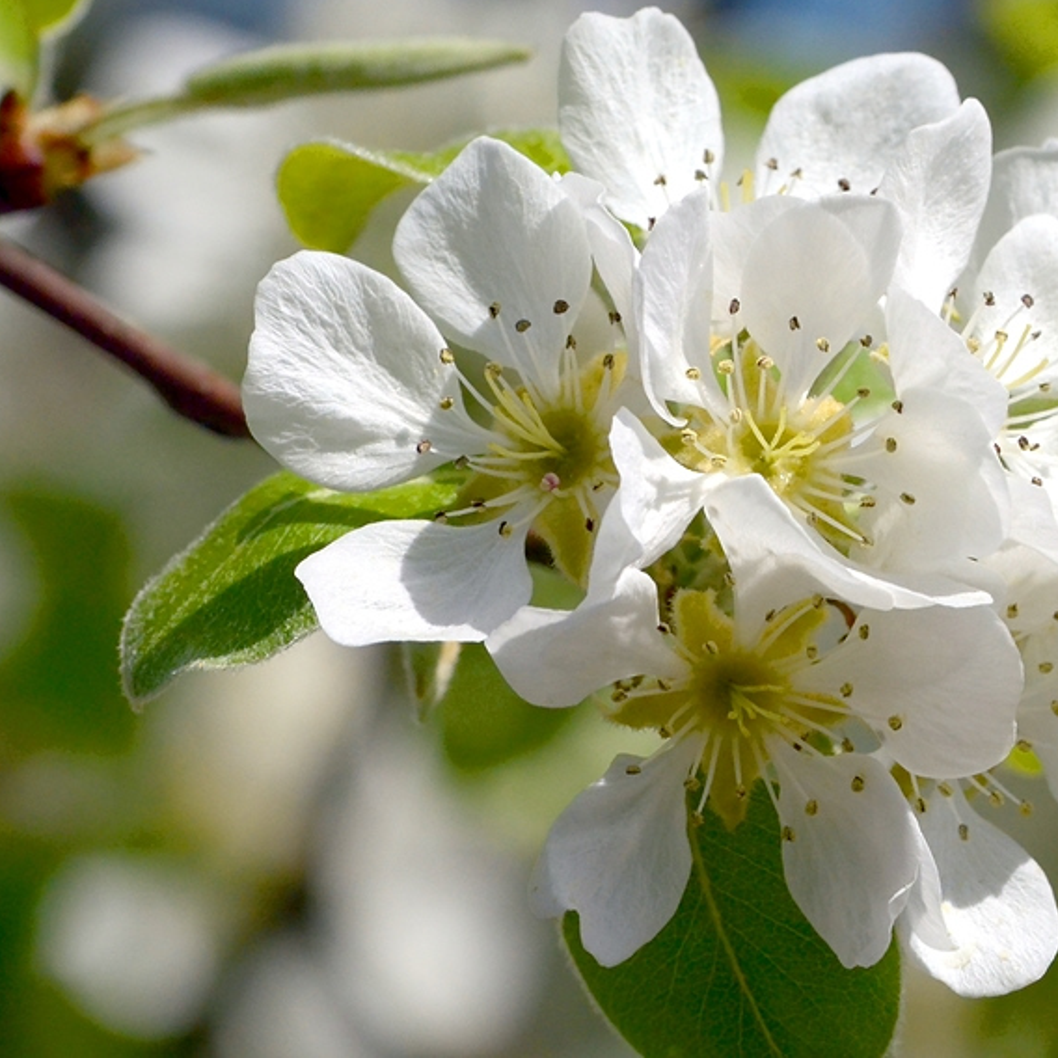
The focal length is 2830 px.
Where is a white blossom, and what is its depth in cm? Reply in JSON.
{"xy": [427, 384], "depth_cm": 16.5}
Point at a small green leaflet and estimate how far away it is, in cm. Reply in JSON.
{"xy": [311, 75], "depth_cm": 18.0}
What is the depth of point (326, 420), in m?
0.160
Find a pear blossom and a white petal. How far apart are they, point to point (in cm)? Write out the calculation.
Pear blossom: pixel (760, 727), depth ≈ 16.3 cm
White petal: pixel (801, 557), depth ≈ 14.9 cm
Offset across the image ≈ 1.1 cm
Depth offset = 16.3 − 14.9 = 1.4 cm
Total distance = √(offset across the image² + depth offset²) = √(1.1² + 1.4²) = 1.8 cm
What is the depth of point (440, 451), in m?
0.164
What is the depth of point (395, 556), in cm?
15.6
